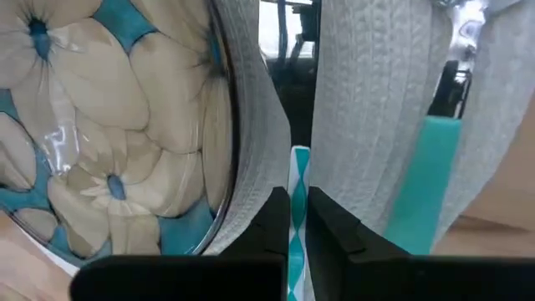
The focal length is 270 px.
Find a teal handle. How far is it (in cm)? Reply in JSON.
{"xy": [413, 221], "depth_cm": 9.8}
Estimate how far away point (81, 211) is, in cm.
16.6
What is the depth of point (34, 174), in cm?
17.2
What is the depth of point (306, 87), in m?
0.096
